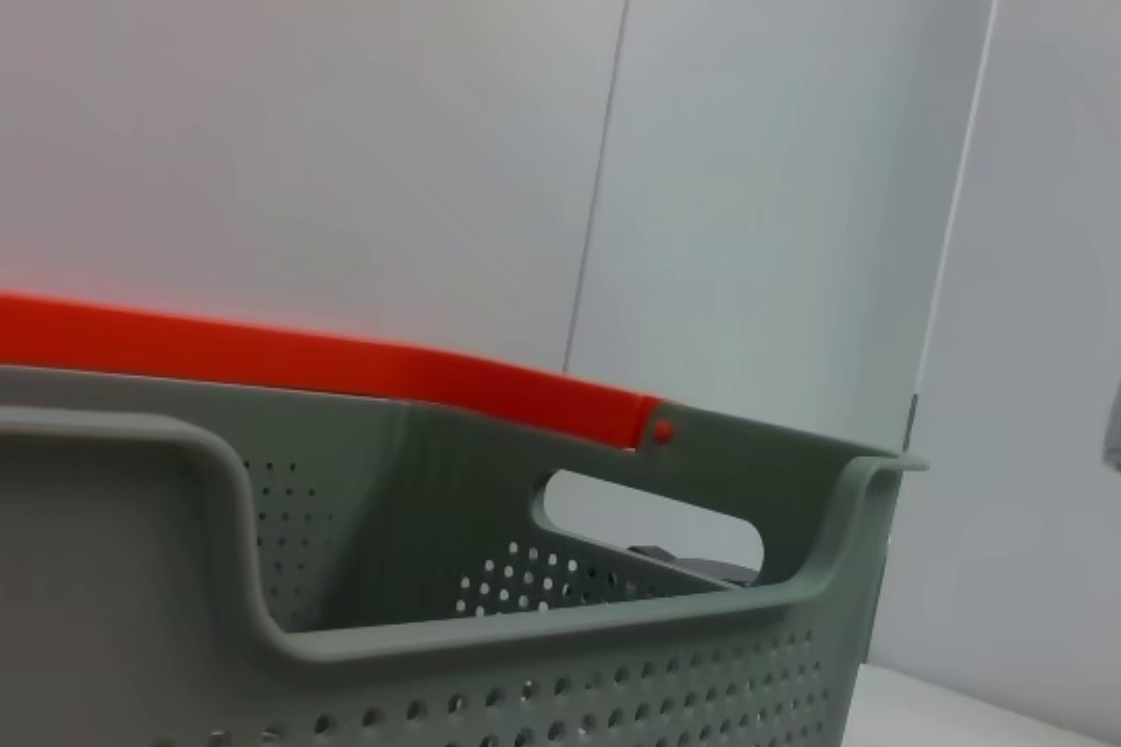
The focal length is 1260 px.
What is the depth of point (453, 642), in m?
0.23
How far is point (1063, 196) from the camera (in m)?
0.90
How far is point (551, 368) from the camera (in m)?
0.64
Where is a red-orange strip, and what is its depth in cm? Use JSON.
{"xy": [44, 330], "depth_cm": 42.8}
